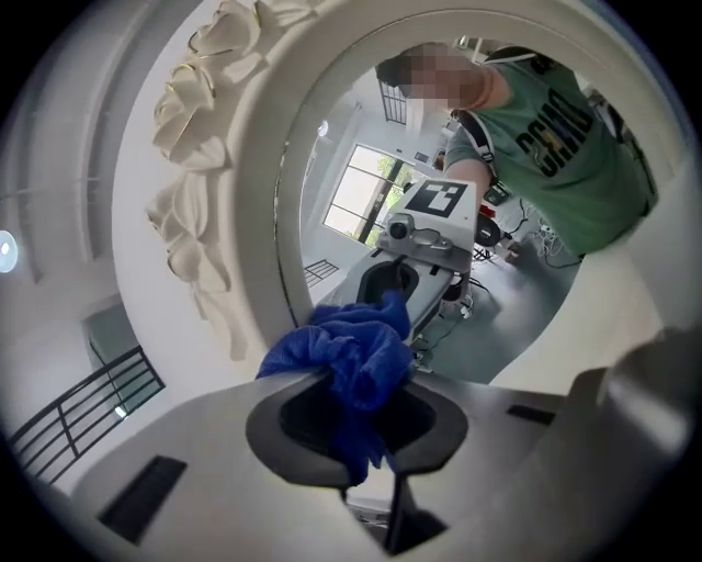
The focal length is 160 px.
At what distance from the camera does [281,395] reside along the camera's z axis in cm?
6.4

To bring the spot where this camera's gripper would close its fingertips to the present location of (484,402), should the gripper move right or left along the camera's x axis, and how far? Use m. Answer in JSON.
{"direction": "right", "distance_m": 0.049}

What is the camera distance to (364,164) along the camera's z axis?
430.8 centimetres

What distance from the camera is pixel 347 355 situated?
0.303 ft

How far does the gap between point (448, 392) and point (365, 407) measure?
0.04 meters

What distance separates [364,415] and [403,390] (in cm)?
2.8

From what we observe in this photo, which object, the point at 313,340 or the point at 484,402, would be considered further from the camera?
the point at 313,340

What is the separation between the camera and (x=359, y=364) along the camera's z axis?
89 millimetres

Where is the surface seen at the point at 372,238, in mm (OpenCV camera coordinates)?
(701, -1329, 4991)

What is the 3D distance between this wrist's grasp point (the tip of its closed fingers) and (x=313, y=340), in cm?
3.6

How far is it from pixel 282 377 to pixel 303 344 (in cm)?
2.4

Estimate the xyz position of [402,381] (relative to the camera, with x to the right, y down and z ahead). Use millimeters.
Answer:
(29, 55, 81)

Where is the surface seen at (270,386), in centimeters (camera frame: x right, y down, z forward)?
(-4.0, 5.3, 7.1)

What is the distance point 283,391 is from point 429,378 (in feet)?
0.25

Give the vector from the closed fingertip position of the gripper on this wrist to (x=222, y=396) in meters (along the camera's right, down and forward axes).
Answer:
(-0.069, 0.002, -0.052)

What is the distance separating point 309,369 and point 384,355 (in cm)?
4.5

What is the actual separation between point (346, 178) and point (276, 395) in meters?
5.56

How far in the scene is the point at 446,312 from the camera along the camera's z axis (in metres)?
2.01

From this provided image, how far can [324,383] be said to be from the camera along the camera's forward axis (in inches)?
3.22

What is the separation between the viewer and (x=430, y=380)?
3.06 inches

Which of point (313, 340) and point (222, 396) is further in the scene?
point (313, 340)

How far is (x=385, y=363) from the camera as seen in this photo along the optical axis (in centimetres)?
8.6

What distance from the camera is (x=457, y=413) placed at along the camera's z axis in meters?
0.05
